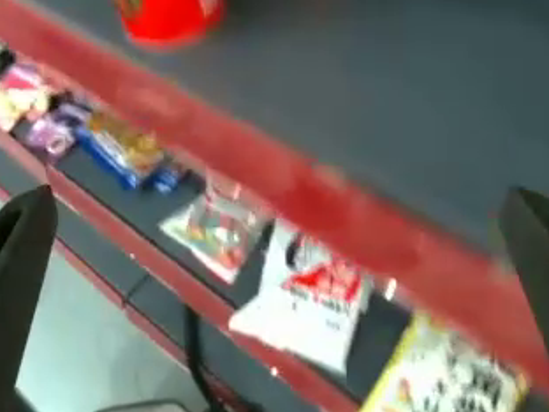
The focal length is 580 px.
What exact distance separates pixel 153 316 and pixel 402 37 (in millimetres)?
962

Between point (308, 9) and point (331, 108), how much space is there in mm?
81

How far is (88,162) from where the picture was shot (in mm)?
866

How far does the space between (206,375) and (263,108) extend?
2.985 feet

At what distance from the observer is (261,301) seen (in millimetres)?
677

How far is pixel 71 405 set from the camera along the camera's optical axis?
1268mm

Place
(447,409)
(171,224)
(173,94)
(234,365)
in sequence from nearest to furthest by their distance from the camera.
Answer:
(173,94), (447,409), (171,224), (234,365)

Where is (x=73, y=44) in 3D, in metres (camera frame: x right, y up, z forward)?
(-0.135, 0.107, 0.379)

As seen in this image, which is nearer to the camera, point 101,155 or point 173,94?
point 173,94

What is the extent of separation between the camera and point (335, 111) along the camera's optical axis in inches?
12.13

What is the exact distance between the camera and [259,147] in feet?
1.020

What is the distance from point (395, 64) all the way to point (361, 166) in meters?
0.070

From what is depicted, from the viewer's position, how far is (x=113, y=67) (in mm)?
362

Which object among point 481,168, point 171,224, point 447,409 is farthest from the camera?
point 171,224

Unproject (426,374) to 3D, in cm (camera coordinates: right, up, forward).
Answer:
(16.0, -17.9, 62.2)

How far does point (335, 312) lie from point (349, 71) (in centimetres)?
38.8

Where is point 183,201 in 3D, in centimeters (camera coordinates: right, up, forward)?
(-12.8, 0.6, 80.1)

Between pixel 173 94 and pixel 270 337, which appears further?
pixel 270 337

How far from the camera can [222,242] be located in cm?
75.0

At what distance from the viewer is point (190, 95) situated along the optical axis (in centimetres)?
33.0

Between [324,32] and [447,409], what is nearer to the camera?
[324,32]

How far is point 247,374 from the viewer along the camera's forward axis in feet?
3.722
